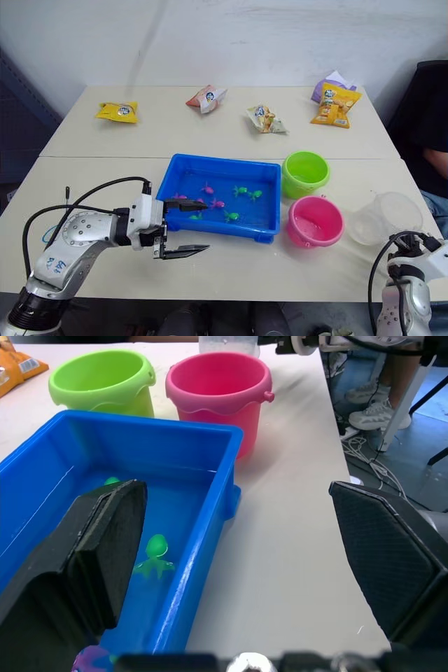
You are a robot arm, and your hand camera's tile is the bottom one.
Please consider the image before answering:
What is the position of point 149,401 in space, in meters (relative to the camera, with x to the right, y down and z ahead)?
(-0.089, -0.123, 0.334)

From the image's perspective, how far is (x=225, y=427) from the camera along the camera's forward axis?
248mm

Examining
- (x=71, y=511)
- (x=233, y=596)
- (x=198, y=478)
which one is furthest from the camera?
(x=198, y=478)

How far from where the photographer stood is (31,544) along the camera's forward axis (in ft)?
0.867

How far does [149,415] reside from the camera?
0.339 m

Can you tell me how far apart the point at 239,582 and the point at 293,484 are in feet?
0.434

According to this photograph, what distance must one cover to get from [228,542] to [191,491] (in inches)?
2.85

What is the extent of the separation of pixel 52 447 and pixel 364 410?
143.9 centimetres

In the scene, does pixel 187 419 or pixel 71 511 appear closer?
pixel 71 511

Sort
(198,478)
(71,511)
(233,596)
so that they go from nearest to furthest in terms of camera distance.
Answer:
1. (71,511)
2. (233,596)
3. (198,478)

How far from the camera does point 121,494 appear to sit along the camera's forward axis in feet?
0.240

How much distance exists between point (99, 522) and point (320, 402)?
42.0 cm

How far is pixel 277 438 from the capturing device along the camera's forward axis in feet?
1.193

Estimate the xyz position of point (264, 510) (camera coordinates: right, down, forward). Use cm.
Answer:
(4.2, 0.9, 28.1)

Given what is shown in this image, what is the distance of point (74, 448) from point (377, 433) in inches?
59.92

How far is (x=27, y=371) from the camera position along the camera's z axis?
0.513 m

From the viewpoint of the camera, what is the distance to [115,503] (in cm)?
7.0

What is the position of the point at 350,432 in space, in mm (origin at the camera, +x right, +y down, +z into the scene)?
(630, -345, 1345)

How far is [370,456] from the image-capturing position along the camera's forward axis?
131.1 centimetres

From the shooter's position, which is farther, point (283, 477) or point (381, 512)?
point (283, 477)

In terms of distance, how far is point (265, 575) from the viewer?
234 millimetres
